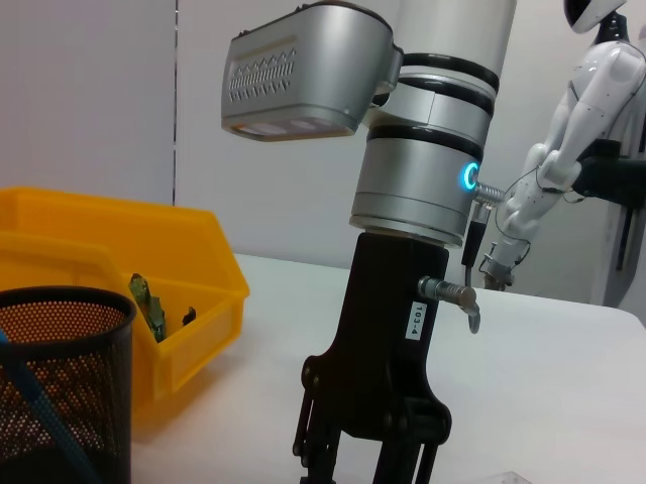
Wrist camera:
In this photo, of the surface at (534, 16) and the surface at (630, 79), the more distant one is the surface at (534, 16).
Going straight from the surface at (584, 36) to the surface at (629, 304) covers 3.4 ft.
Along the camera's viewing axis, the surface at (207, 255) is 1.6 ft out.
The distance from the camera to the surface at (629, 304) is 6.5 ft.
